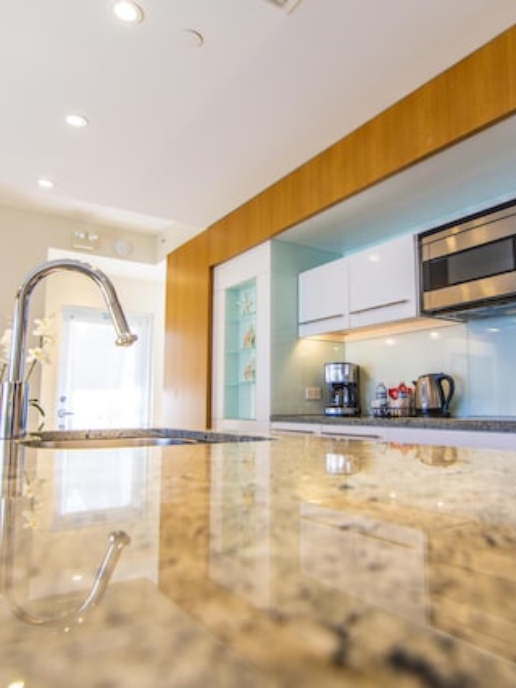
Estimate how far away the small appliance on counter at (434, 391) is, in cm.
248.4
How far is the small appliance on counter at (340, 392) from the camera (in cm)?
293.6
